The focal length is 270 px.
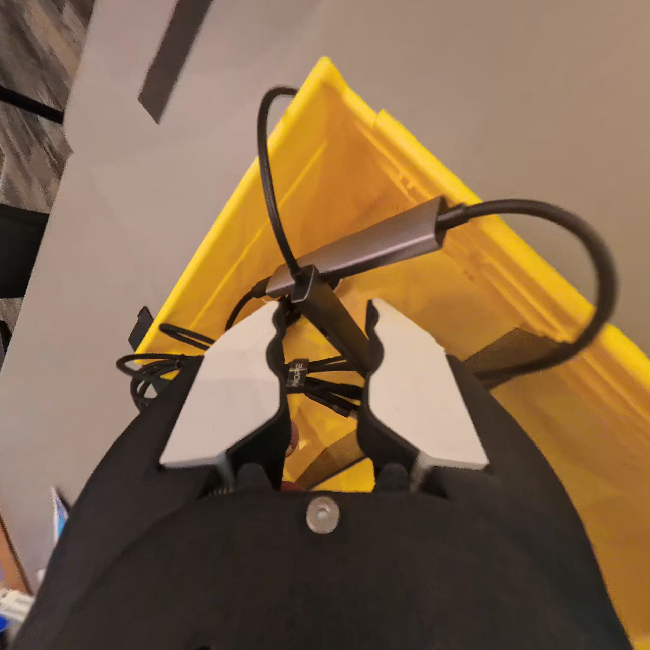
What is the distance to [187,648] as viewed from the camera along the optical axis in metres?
0.036

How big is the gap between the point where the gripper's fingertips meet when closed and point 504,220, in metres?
0.128

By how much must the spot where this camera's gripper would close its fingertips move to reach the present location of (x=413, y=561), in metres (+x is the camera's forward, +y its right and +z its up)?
(-0.099, 0.014, -0.048)

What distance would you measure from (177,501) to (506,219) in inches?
8.25

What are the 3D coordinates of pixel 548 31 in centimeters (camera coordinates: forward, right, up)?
(15.1, 12.4, 16.2)

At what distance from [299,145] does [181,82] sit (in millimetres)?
259

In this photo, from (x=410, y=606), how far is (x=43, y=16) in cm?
296.2

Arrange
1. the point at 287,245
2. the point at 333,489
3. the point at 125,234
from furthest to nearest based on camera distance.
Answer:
1. the point at 125,234
2. the point at 333,489
3. the point at 287,245

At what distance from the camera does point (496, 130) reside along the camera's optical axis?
0.547 feet

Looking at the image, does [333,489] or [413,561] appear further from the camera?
[333,489]

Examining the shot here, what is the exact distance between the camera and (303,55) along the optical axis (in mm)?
217

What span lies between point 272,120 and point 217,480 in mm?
277

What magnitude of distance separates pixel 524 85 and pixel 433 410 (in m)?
0.202

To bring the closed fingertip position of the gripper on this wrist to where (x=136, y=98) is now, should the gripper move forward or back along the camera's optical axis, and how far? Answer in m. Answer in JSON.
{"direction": "forward", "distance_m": 0.172}

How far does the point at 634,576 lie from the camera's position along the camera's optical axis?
0.501 feet

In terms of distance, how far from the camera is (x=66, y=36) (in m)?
1.531

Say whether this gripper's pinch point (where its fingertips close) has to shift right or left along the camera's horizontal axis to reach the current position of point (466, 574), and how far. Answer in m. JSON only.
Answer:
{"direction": "right", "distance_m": 0.021}

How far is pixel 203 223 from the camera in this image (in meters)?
0.292

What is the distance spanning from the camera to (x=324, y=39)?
208 millimetres

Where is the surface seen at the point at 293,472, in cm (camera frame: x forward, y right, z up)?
(22.3, -2.6, -12.0)

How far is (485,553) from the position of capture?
0.044m

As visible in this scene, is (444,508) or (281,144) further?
(281,144)

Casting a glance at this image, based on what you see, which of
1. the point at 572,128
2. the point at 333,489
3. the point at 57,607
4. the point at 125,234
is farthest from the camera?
the point at 125,234

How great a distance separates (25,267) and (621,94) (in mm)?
1140

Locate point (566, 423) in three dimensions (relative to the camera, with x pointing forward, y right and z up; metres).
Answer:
(0.167, 0.147, -0.060)

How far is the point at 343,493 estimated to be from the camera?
52 mm
